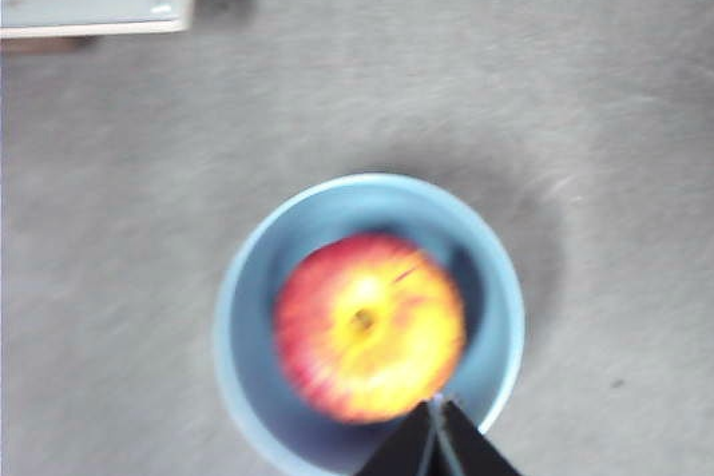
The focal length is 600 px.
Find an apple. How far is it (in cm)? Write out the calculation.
Position in the image: (369, 312)
Edges: (282, 370), (453, 285)
Span in the image = √((453 - 282)² + (370 - 285)²) = 191 px
True span ≈ 7.4 cm
Depth = focal length × true span / span in the image = 600 × 7.4 / 191 = 23.2 cm
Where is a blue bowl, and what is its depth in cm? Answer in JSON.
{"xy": [318, 449], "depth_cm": 24.3}
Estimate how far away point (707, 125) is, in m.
0.270
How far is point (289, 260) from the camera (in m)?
0.263
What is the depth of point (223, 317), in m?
0.243
